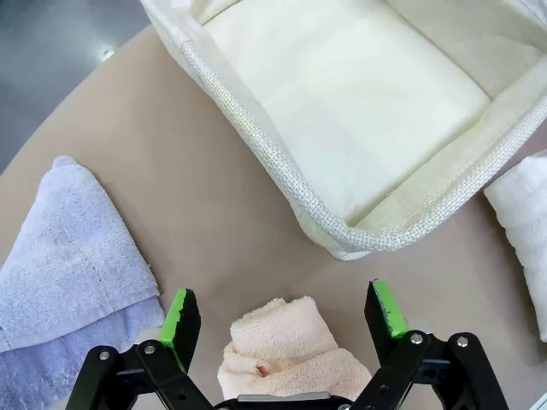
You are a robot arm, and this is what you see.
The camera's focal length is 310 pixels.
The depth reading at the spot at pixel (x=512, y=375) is 20.2 centimeters.
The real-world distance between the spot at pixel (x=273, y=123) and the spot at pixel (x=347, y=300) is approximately 15.6 centimeters.
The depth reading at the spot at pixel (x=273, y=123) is 25.0 centimeters.
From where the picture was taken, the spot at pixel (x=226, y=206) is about 25.8 centimeters away.
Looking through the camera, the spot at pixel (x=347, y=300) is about 23.5 centimeters away.
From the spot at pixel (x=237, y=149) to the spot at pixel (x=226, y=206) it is 5.0 centimeters.
